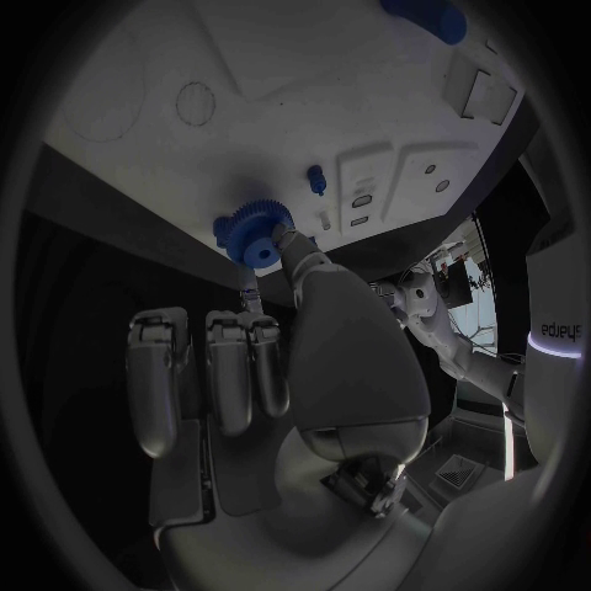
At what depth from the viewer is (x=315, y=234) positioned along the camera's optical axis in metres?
0.229

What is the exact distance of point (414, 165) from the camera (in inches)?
4.68

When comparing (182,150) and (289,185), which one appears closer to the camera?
(182,150)

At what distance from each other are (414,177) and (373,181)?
0.175 feet

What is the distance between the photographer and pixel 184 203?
121mm

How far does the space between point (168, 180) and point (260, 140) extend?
7.6cm

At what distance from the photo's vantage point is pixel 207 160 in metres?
0.096

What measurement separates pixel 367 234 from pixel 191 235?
263mm

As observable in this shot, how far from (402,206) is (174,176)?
25.7 centimetres

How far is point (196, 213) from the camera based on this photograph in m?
0.136

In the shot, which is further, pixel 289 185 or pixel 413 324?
pixel 413 324

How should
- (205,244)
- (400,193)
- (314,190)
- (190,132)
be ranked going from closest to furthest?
(190,132) < (314,190) < (400,193) < (205,244)

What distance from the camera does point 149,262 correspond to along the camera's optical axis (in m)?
0.181

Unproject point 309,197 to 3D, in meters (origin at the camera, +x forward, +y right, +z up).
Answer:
(0.160, 0.019, 0.080)

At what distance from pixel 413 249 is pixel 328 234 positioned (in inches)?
12.88

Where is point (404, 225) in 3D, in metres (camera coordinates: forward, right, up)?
(0.247, 0.203, 0.099)

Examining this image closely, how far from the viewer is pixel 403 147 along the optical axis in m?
0.109

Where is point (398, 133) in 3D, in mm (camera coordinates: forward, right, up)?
(97, 90, 109)

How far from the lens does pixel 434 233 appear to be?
1.005 feet

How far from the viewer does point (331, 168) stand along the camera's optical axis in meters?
0.129

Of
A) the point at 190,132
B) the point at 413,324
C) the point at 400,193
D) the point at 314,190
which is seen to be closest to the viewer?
the point at 190,132

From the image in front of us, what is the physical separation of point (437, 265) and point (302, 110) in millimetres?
1929

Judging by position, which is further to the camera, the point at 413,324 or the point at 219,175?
the point at 413,324
